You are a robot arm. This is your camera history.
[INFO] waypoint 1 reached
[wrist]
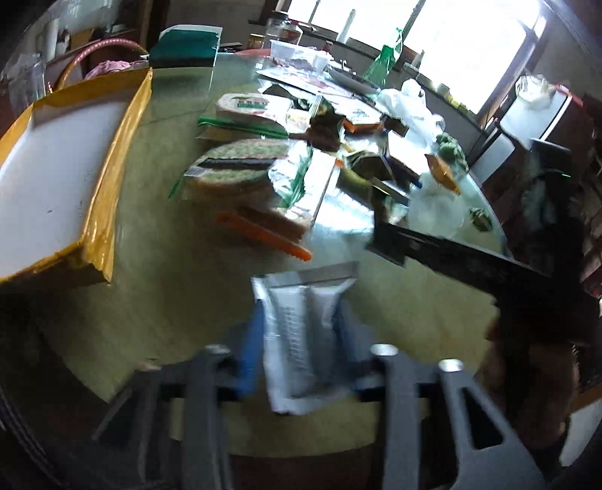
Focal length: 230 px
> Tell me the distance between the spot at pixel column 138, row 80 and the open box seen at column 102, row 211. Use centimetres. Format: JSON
{"estimate_cm": 26.1}
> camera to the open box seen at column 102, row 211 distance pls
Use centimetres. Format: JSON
{"estimate_cm": 9.2}
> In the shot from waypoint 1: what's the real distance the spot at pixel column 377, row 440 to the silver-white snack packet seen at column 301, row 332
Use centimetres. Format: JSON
{"estimate_cm": 7.1}
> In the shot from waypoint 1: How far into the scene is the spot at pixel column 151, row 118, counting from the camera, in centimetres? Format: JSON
{"estimate_cm": 23.9}
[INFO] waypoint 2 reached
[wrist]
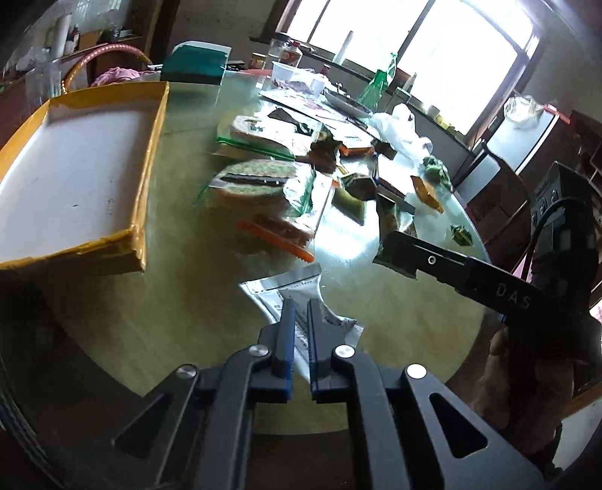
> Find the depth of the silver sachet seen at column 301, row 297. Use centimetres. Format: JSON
{"estimate_cm": 14.8}
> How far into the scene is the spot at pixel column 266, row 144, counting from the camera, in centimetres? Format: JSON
{"estimate_cm": 22.0}
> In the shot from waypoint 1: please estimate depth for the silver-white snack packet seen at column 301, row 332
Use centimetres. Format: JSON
{"estimate_cm": 11.1}
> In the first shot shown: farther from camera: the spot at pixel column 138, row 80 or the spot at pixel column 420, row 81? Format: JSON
{"estimate": "spot at pixel column 420, row 81"}
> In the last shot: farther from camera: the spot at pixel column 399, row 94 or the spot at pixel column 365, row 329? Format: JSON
{"estimate": "spot at pixel column 399, row 94"}
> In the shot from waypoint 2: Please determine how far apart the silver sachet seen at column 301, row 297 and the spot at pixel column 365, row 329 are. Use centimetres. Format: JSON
{"estimate_cm": 9.9}
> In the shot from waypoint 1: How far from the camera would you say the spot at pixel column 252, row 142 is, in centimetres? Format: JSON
{"estimate_cm": 16.7}
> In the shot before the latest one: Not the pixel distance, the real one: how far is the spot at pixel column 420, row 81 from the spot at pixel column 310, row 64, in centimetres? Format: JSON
{"estimate_cm": 117.7}
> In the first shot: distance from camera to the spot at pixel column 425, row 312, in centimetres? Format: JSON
{"estimate_cm": 20.6}
